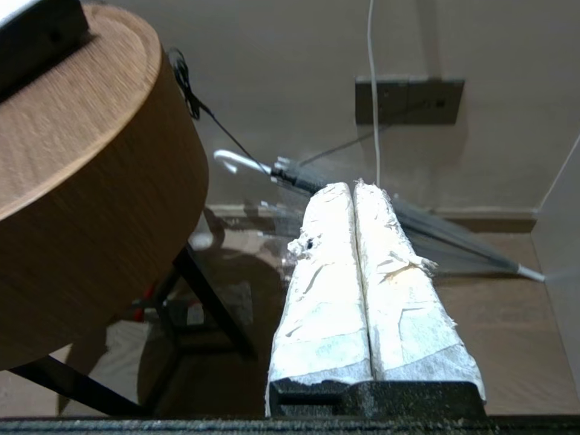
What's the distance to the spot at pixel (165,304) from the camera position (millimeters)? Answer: About 865 millimeters.
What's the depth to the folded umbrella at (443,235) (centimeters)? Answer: I'd say 77 centimeters.
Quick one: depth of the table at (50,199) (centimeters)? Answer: 29 centimeters, roughly.
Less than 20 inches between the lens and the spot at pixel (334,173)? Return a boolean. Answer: False
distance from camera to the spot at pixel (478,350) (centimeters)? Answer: About 73 centimeters.
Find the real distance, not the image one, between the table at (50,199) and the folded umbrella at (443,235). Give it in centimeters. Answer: About 68 centimeters apart.
